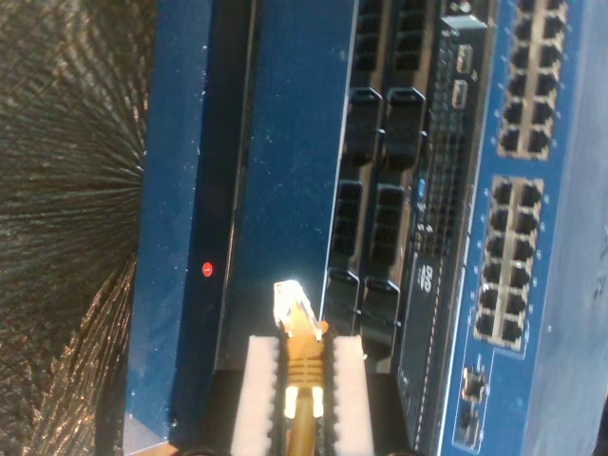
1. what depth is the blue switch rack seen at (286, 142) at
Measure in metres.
0.405 m.
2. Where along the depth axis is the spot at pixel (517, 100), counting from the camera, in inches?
12.0 in.
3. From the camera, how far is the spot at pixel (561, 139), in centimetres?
29.3 cm.
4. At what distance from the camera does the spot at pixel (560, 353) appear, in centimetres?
33.5 cm.
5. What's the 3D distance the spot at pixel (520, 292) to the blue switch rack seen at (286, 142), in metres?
0.186 m.
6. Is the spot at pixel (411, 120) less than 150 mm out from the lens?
No.
